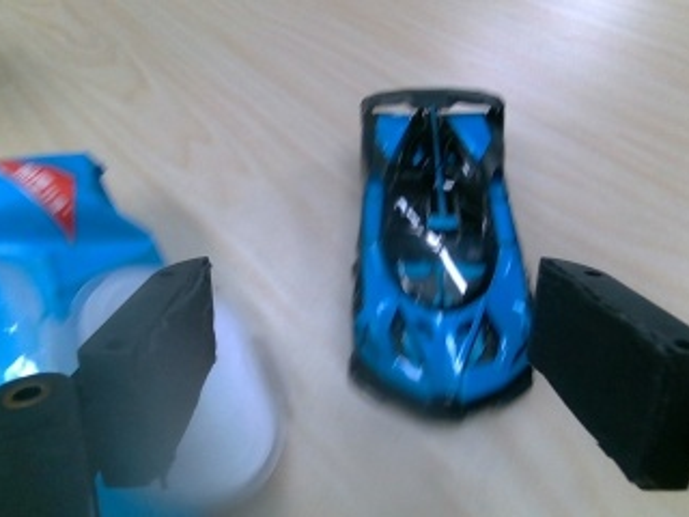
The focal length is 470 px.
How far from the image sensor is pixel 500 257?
0.178m

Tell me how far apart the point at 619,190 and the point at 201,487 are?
222mm

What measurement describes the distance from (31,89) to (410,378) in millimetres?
315

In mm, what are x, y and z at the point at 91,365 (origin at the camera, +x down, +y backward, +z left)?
(14, -61, 34)

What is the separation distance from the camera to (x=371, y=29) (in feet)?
1.081

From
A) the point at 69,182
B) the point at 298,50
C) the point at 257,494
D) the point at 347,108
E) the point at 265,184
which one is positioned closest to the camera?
the point at 257,494

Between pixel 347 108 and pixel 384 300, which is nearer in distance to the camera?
pixel 384 300

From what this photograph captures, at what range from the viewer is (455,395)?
15.9 centimetres

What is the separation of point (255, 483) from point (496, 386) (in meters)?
0.085

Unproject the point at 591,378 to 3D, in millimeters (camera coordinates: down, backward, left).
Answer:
(20, -78, -40)

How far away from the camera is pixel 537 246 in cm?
21.1

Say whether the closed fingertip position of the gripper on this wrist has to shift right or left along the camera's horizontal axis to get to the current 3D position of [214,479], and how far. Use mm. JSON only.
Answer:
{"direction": "left", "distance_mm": 45}

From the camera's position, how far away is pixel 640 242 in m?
0.211

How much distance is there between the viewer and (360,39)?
1.053 feet

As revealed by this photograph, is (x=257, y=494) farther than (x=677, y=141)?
No

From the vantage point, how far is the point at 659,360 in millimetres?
64

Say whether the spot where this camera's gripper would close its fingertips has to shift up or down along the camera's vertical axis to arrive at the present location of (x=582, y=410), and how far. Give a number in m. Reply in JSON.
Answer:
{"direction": "down", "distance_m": 0.019}

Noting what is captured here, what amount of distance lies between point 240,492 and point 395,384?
61mm

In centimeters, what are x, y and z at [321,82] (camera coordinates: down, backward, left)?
(-11.0, -29.3, 1.4)

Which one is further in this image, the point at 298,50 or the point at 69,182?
the point at 298,50

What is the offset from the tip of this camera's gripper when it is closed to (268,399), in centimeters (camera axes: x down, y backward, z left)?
(4.2, -4.6, 3.2)

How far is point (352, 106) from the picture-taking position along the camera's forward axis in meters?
0.278

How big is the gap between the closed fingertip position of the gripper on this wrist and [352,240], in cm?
10.6

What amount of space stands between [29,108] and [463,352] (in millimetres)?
305

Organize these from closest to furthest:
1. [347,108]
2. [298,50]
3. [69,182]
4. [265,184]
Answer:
[69,182], [265,184], [347,108], [298,50]

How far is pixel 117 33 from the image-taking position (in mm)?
344
